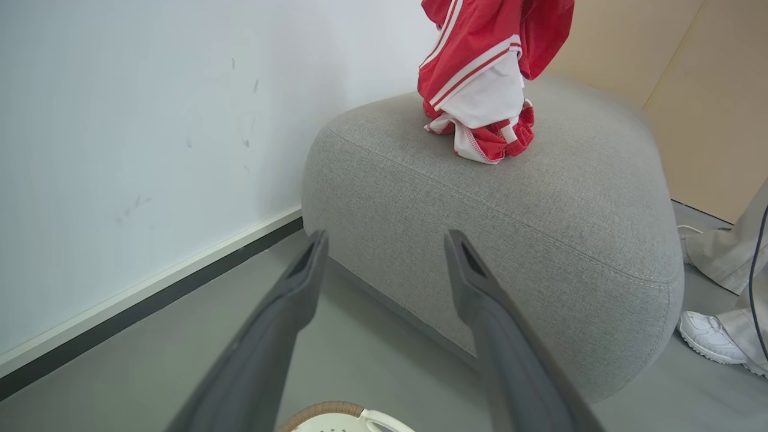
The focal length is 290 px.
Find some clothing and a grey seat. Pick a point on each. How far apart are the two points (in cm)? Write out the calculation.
Clothing: at (502, 36), depth ≈ 30.2 cm
Grey seat: at (561, 212), depth ≈ 33.4 cm
Gap in the image plane ≈ 20.2 cm
Depth gap = 33.4 - 30.2 = 3.2 cm
Straight-line distance = √(gap in the image plane² + depth gap²) = √(20.2² + 3.2²) = 20.5 cm
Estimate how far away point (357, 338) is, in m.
0.53
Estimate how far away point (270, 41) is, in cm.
44.7
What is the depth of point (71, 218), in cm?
34.1
